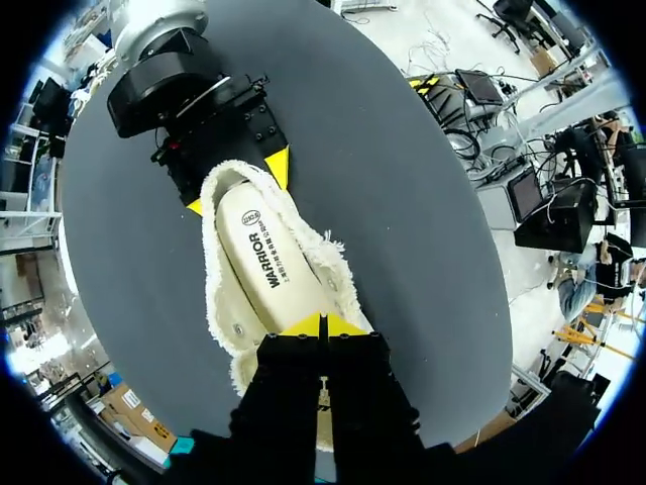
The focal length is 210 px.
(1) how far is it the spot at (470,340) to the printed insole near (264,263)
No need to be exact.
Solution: About 27 cm.
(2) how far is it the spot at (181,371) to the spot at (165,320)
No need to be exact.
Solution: About 8 cm.
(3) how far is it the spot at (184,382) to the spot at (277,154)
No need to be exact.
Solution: About 33 cm.
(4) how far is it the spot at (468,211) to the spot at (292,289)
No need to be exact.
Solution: About 21 cm.
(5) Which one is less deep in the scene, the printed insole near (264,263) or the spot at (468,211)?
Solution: The printed insole near (264,263).
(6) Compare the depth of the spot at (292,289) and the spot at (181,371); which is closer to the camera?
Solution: The spot at (292,289).
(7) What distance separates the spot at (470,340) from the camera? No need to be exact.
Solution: About 21 cm.
